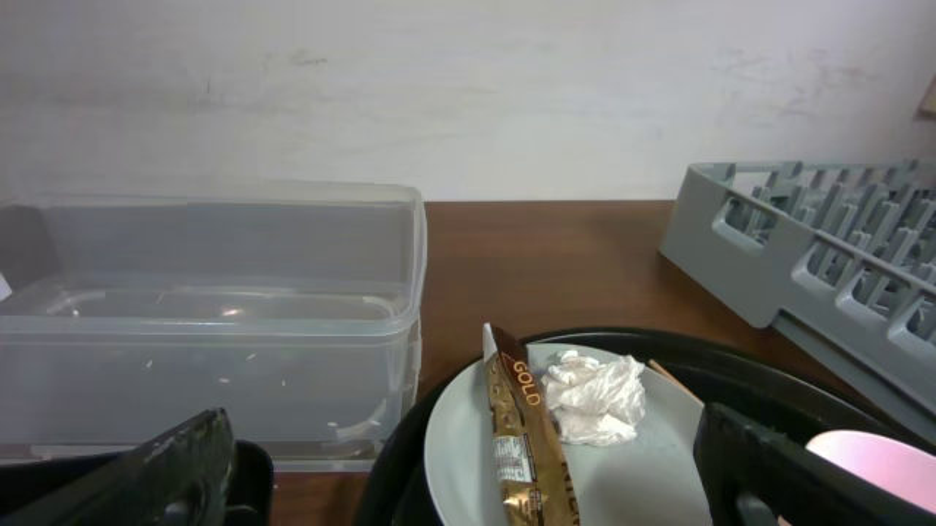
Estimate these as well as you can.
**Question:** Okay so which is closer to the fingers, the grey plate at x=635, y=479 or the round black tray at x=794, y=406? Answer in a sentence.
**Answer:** Weighing the grey plate at x=635, y=479 against the round black tray at x=794, y=406, the one closer to the hand is the grey plate.

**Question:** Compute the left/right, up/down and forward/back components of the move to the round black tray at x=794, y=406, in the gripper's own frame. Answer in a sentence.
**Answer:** Go 23.7 cm to the right, 17.1 cm down and 19.0 cm forward.

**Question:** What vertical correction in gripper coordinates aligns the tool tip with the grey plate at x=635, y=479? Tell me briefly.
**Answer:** Go 16.5 cm down.

